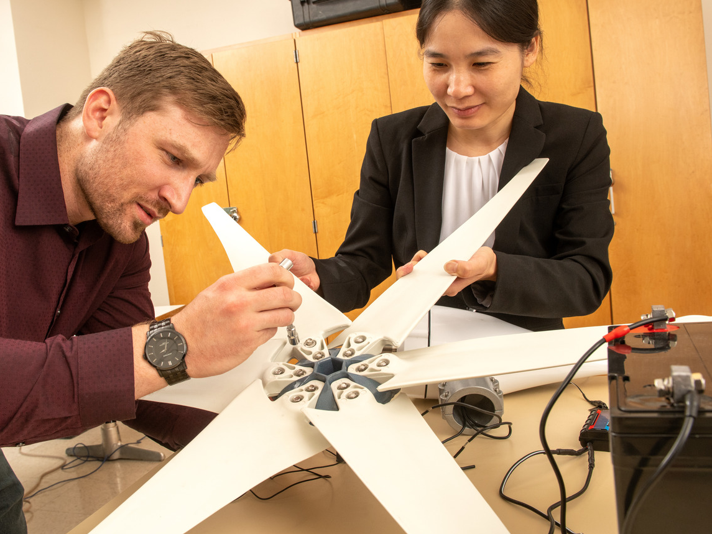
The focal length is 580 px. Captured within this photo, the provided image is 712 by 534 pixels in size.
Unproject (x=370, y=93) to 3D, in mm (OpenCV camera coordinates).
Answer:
(77, -959, 3219)

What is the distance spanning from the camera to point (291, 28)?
3.86 m

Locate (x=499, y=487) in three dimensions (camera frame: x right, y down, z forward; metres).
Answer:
(0.19, 0.30, 0.82)

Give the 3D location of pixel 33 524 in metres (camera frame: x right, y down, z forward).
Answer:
(-1.26, 1.01, 2.16)

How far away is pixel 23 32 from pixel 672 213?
404 cm

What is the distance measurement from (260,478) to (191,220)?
3118 millimetres

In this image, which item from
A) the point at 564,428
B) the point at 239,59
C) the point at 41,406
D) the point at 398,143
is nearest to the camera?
the point at 41,406

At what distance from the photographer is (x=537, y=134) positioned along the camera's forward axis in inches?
53.4

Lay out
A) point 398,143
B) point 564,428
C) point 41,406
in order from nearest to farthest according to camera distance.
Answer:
1. point 41,406
2. point 564,428
3. point 398,143

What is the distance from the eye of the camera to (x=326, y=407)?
0.80 meters

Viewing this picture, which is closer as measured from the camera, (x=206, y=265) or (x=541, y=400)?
(x=541, y=400)

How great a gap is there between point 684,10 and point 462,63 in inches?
88.1

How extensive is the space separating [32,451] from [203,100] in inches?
103

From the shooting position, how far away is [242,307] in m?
0.81

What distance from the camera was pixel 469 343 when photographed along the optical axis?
0.88 meters

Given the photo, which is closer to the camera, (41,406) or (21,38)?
(41,406)

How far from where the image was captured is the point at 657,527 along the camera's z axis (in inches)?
19.0

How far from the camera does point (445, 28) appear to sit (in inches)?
46.8

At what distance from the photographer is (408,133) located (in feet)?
4.94

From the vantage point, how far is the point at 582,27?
2923mm

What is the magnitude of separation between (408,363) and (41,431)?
0.50m

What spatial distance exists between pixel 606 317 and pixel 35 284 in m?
2.78

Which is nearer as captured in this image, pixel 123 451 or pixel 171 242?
pixel 123 451
